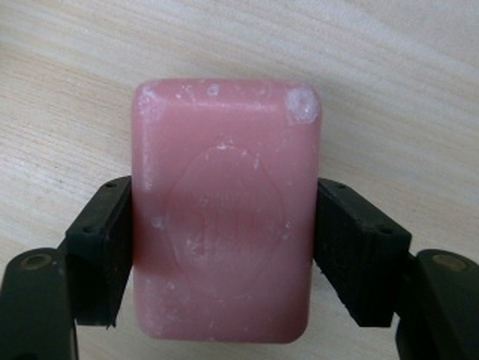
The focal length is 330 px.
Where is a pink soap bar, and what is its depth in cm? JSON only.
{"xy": [226, 132], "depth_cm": 7.8}
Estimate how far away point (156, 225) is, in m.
0.083
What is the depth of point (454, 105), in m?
0.112
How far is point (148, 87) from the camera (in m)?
0.080
